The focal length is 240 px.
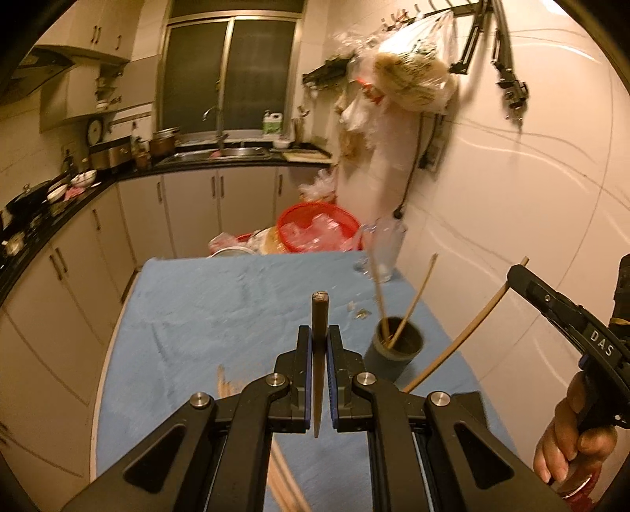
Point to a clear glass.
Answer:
(388, 247)

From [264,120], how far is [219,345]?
1.838 m

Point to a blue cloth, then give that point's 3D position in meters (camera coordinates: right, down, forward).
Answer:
(221,315), at (-0.184, 0.091, 0.450)

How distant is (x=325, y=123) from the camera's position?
56.11 inches

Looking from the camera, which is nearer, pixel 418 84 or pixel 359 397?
pixel 359 397

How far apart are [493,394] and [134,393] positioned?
0.753 m

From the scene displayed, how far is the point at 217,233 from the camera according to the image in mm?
1539

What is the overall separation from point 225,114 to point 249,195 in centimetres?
86.6

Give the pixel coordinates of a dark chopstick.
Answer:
(318, 354)

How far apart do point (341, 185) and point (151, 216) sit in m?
1.245

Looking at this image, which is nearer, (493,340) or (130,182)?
(493,340)

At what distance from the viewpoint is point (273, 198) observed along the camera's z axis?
1489mm

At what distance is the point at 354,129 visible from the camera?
883 mm

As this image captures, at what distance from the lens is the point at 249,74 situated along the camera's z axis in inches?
55.82

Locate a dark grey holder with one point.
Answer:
[395,348]

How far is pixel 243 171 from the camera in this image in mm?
1334

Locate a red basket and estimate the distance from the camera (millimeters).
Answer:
[319, 232], 849 millimeters

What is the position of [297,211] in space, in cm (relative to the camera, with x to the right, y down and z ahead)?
(-6.9, -24.3, 98.9)

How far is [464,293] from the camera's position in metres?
0.540

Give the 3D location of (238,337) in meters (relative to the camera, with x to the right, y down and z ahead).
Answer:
(-0.137, 0.124, 0.416)

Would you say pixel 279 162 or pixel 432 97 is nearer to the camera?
pixel 432 97

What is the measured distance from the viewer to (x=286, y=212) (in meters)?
0.961
